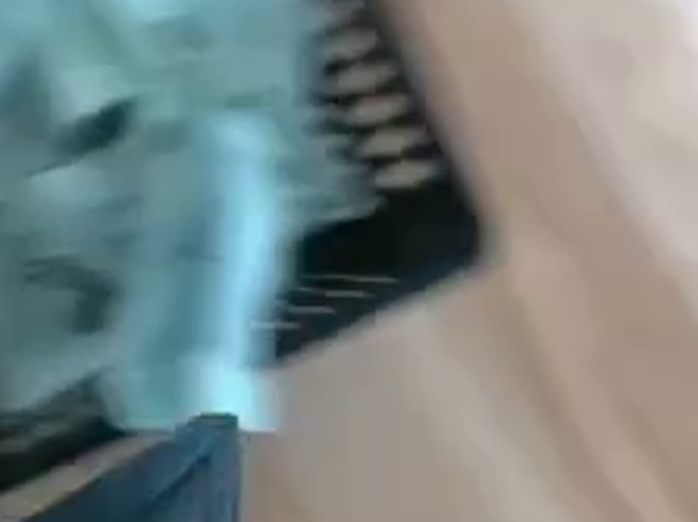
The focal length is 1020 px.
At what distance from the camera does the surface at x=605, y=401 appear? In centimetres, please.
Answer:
25.0 centimetres
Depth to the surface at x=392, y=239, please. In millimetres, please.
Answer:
200 millimetres
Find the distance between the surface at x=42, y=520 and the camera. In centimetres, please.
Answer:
8.3 centimetres
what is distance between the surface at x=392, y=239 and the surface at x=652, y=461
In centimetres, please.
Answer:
10.1 centimetres
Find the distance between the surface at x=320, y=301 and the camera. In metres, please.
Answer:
0.198 metres
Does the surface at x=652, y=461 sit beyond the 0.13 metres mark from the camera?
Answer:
yes
